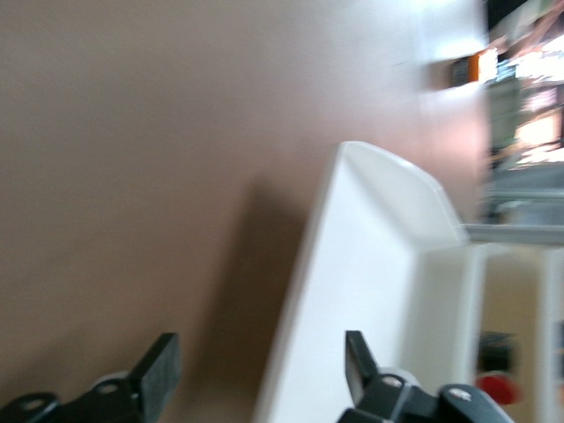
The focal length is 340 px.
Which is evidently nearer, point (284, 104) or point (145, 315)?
point (145, 315)

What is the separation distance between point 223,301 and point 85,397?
0.18 m

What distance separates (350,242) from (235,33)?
0.671 feet

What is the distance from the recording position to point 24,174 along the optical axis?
175mm

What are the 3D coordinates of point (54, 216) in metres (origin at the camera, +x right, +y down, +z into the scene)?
(-0.127, 0.001, 0.186)

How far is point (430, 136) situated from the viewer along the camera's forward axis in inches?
29.34

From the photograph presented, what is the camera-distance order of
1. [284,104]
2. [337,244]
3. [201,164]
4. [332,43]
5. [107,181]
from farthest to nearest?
1. [332,43]
2. [284,104]
3. [337,244]
4. [201,164]
5. [107,181]

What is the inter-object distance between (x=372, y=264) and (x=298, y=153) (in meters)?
0.14

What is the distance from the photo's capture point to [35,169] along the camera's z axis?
7.03 inches

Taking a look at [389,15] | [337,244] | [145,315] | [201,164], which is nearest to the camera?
[145,315]

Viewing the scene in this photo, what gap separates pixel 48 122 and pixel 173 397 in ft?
0.66

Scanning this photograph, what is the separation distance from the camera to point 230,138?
0.29 metres

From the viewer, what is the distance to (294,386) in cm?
24.8

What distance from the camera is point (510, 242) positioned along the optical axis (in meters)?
0.37

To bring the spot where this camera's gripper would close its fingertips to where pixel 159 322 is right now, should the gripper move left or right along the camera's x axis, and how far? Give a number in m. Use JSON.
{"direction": "left", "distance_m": 0.078}

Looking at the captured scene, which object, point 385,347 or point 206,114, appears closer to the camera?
point 206,114

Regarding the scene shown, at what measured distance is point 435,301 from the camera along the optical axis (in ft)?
1.24

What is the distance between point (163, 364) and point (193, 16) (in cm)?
24.1

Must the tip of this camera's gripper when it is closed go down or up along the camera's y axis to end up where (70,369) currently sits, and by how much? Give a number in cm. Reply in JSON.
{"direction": "down", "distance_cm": 2.7}

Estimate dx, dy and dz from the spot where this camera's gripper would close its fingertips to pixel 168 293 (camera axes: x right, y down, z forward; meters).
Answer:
(-0.073, -0.006, 0.081)

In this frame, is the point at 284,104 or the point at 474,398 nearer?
the point at 474,398

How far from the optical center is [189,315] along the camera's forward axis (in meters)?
0.26

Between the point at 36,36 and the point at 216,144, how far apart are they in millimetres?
129

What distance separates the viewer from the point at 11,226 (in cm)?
17.2

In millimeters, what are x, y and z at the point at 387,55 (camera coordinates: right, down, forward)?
(165, -258, 545)

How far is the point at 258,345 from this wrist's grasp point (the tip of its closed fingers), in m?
0.17

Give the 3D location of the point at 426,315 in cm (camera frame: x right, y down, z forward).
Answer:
(15.7, 11.1, 37.6)
